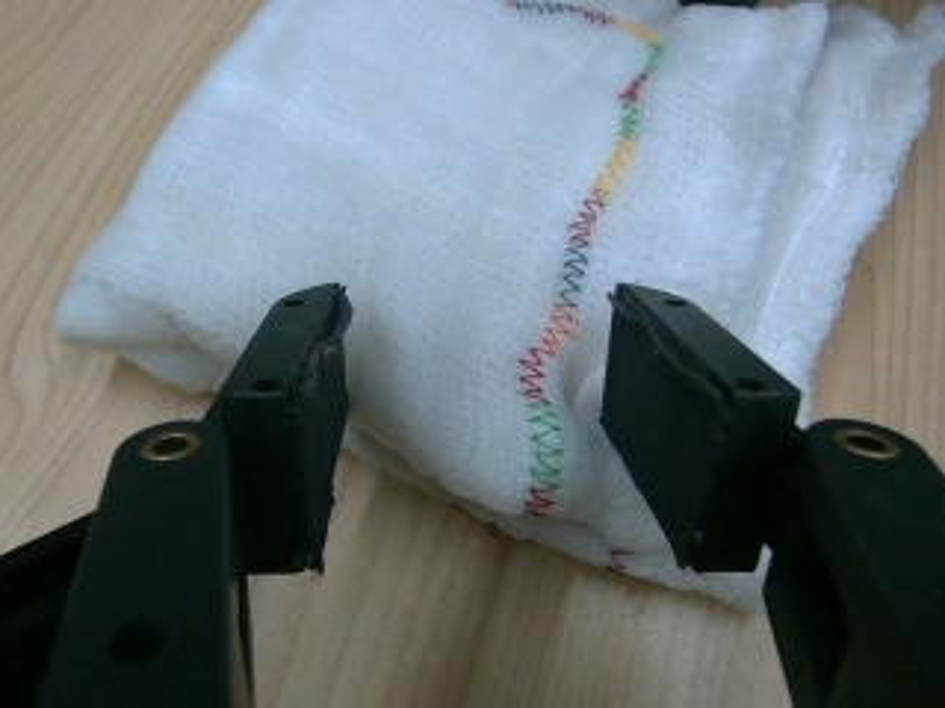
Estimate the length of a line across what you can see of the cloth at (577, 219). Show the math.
True span ~ 12.1 cm
Opposite edges: (201, 84), (834, 311)
Span in the image = sqrt((834 - 201)**2 + (311 - 84)**2) = 672 px
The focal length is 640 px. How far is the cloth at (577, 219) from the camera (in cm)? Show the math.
Depth = focal length * true span / span in the image = 640 * 12.1 / 672 = 11.5 cm
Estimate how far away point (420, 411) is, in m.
0.094
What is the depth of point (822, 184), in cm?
11.8
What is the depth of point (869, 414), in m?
0.128
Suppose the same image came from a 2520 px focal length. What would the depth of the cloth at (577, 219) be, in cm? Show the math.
Depth = focal length * true span / span in the image = 2520 * 12.1 / 672 = 45.4 cm
